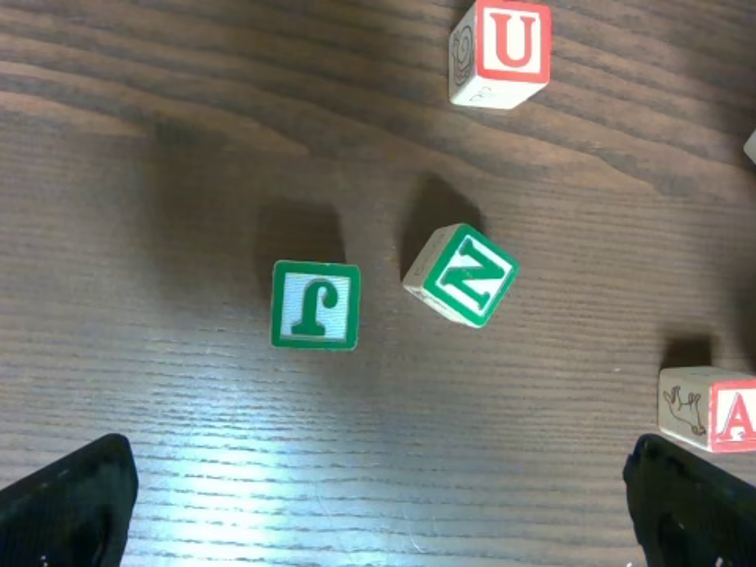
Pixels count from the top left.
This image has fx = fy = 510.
To pick up the green block located at <317, 289>, how wide is it across (cm)?
3 cm
